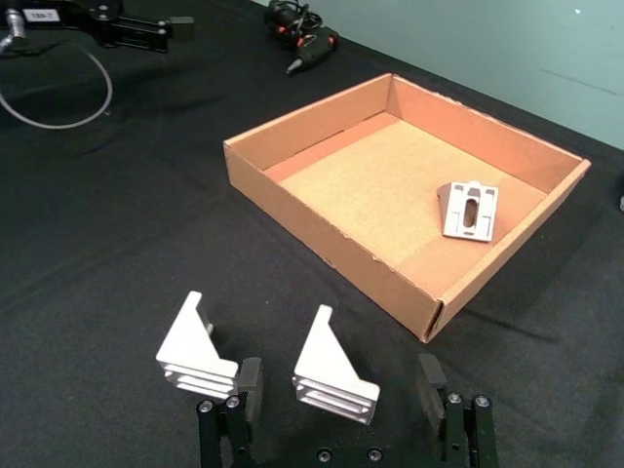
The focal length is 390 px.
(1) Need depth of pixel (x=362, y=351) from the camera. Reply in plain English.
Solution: That's 22.0 centimetres.
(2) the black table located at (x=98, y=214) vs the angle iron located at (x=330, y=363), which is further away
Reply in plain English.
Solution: The black table is farther.
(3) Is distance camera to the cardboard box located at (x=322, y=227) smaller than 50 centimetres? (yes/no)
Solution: yes
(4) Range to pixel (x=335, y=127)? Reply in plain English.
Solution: I'd estimate 36.9 centimetres.
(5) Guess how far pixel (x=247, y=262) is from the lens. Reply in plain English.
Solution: Depth: 26.3 centimetres.
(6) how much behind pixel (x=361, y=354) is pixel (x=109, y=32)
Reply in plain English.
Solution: Just about 8.4 centimetres.
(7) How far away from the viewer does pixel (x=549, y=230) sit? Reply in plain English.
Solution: About 29.5 centimetres.
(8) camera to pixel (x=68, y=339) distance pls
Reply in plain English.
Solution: 21.9 centimetres from the camera.
